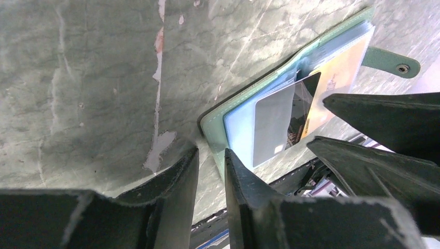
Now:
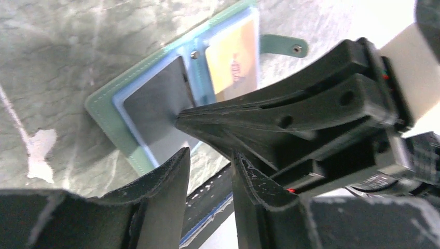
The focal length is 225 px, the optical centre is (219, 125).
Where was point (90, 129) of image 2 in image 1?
[197, 136]
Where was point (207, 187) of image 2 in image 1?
hidden
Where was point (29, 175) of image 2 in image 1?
[144, 165]
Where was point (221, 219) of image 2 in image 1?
hidden
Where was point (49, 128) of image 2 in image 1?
[172, 131]
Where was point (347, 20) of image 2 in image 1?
[428, 63]
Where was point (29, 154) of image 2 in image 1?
[151, 149]
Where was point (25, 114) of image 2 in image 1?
[163, 117]
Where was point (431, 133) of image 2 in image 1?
out of view
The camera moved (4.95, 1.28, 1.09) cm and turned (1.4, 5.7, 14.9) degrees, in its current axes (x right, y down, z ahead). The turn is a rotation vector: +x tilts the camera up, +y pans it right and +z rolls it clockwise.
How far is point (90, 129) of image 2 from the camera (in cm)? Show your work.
Same point in image 1: (197, 136)
Lens distortion: small
Corrected for the turn = (197, 136) rotated by (-1.4, -5.7, -14.9) degrees = (179, 150)
Disparity in x = 179 − 90 = 89 px
Pixels from centre = 179 − 219 = -40 px
Depth = (focal length × move right − pixels from centre × move ahead) ÷ disparity = (225 × 4.95 − (-40) × 1.09) ÷ 89 = (1113.75 − (-43.6)) ÷ 89 = 1157.35 ÷ 89 = 13.0 cm
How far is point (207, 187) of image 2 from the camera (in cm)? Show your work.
Same point in image 1: hidden, so can't triangulate
Depth by eye ≈ 27.3 cm
